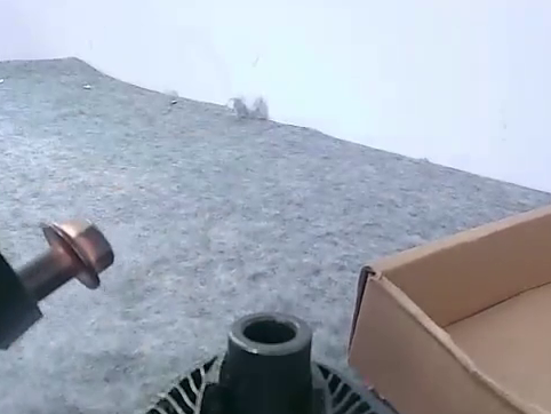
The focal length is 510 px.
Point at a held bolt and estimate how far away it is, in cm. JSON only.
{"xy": [77, 254], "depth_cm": 12.4}
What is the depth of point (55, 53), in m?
0.621
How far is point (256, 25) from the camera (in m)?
0.453
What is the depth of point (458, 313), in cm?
20.9
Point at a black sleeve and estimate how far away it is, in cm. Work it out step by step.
Pixel: (269, 392)
Edge pixels: (223, 398), (312, 398)
Size in the image = 312 - 223 = 89 px
Real size ≈ 1.9 cm
Depth = focal length × real size / size in the image = 510 × 1.9 / 89 = 10.9 cm
